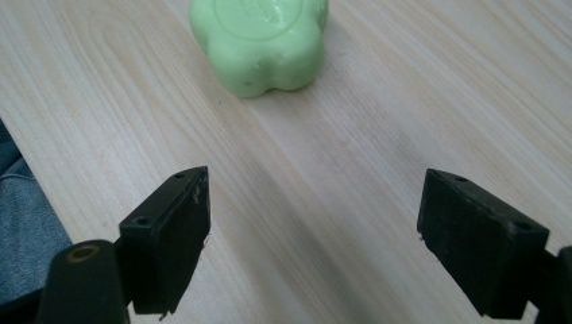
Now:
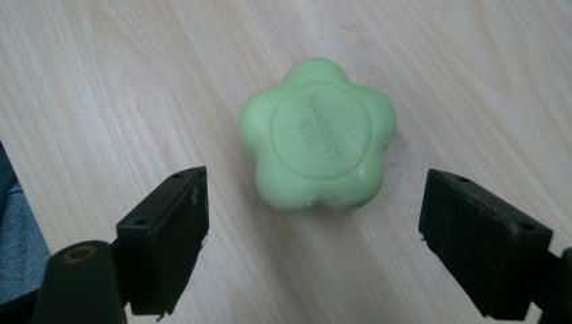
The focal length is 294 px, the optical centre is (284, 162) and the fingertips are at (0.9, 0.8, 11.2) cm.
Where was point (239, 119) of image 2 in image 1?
[189, 14]
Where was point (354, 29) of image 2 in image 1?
out of view
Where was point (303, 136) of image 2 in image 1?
[244, 8]
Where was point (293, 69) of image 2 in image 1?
out of view
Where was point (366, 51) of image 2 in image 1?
out of view
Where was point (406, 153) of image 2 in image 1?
[351, 43]
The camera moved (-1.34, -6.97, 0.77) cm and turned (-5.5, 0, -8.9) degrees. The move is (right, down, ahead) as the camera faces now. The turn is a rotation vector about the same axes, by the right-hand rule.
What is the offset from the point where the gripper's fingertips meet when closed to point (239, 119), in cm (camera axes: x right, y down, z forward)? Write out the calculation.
In image 1: (189, 14)
Lens distortion: small
Without the rotation = (189, 14) rotated by (5.5, 0, 8.9) degrees = (211, -37)
Parallax in y = -37 - 119 = -156 px
Pixels from centre = -37 - 162 = -199 px
Depth = (focal length × move down - pixels from centre × move ahead) / parallax = (294 × (-6.97) - (-199) × 0.77) / (-156) = (-2049.18 - (-153.23)) / (-156) = -1895.95 / (-156) = 12.2 cm
Right of the camera = (x - centre x) × depth / focal length = (239 - 284) × 12.2 / 294 = -1.9 cm
Down from the camera = (y - centre y) × depth / focal length = (119 - 162) × 12.2 / 294 = -1.8 cm
Offset = (right, down, depth) - fingertips = (-1.9, -1.8, 12.2) - (0.9, 0.8, 11.2) = (-2.8, -2.6, 1.0) cm
If I closed now, would that point be between the fingertips? no
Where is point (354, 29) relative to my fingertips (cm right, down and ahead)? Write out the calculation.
In image 1: out of view, so can't triangulate
Depth by eye ≈ 15.4 cm
Right of the camera = (x - centre x) × depth / focal length = (354 - 284) × 15.4 / 294 = 3.7 cm
Down from the camera = (y - centre y) × depth / focal length = (29 - 162) × 15.4 / 294 = -7.0 cm
Offset = (right, down, depth) - fingertips = (3.7, -7.0, 15.4) - (0.9, 0.8, 11.2) = (2.8, -7.8, 4.2) cm
If I closed now, would that point be between the fingertips? no
